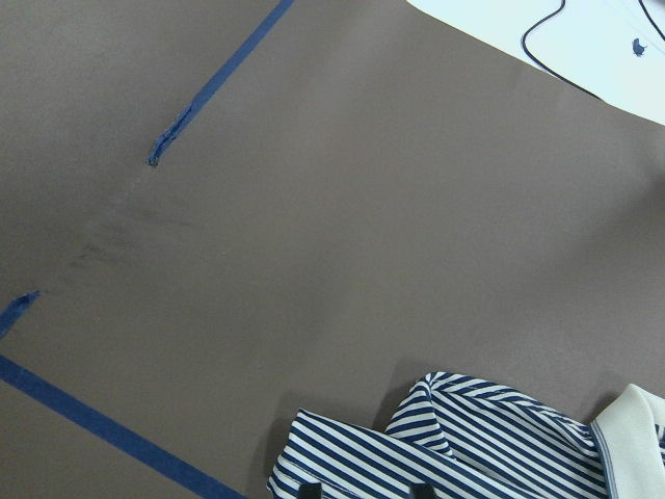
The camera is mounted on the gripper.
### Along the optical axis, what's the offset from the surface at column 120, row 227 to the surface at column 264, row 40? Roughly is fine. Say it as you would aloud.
Three inches

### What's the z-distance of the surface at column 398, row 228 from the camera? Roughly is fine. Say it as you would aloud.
Thirteen inches

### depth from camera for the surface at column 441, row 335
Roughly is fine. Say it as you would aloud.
Twelve inches

